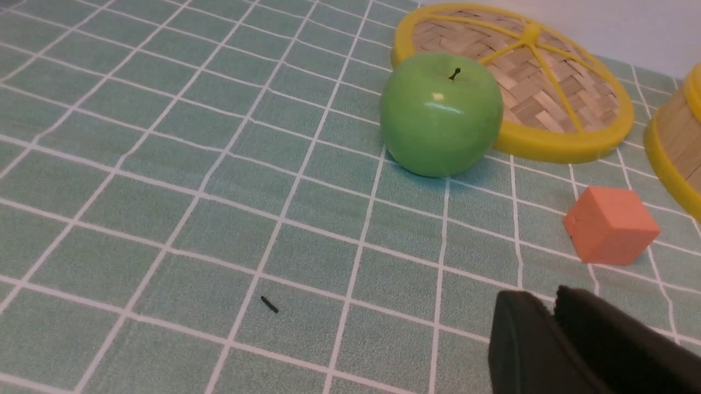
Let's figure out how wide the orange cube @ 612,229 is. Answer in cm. 4.9 centimeters
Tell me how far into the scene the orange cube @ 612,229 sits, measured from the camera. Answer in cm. 29.2 centimeters
